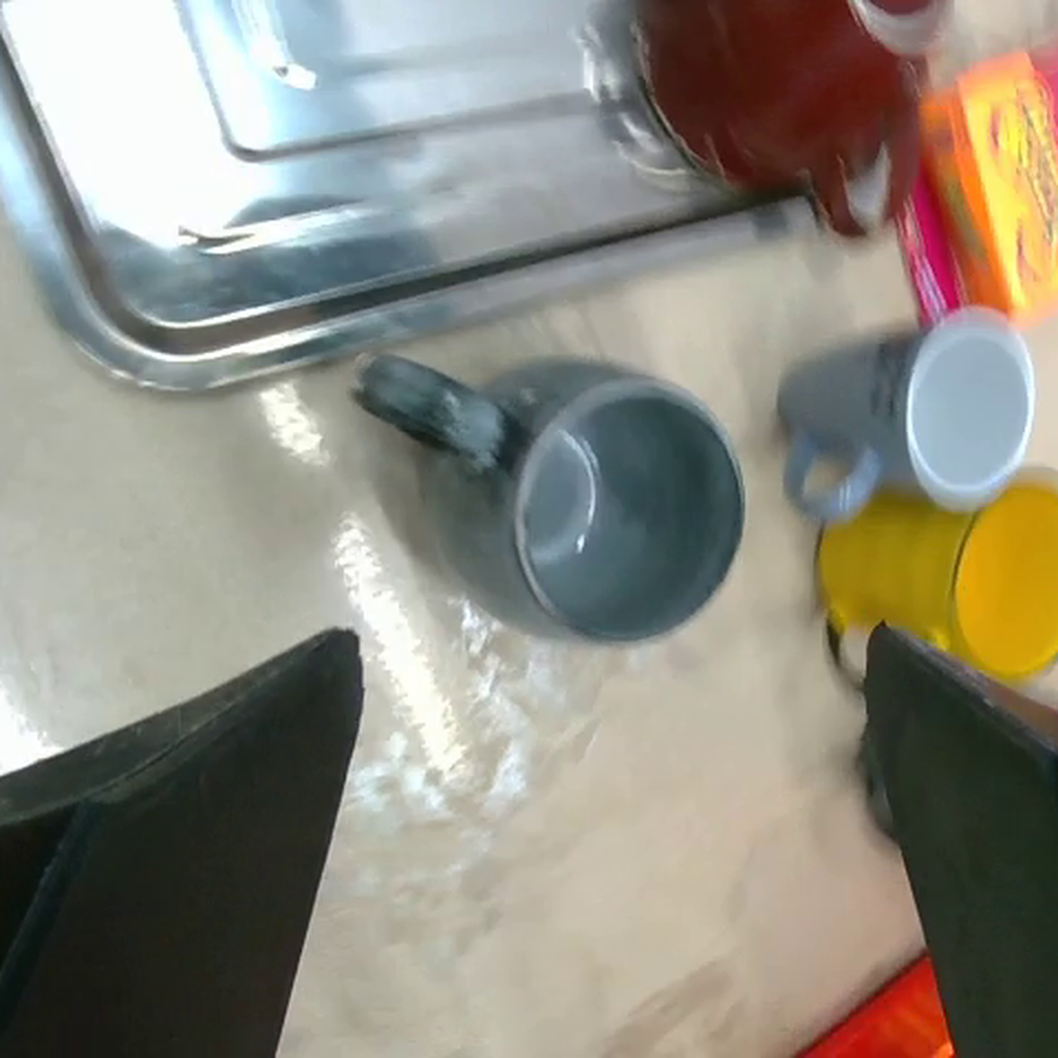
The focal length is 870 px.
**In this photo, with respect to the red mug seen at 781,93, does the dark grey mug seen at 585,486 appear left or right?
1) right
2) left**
2

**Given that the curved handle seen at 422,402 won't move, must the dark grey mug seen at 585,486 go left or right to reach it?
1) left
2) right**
1

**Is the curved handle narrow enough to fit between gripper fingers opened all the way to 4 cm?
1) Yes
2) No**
1

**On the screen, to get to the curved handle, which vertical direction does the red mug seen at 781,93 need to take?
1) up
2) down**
2

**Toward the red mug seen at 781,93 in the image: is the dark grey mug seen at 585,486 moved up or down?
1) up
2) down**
1

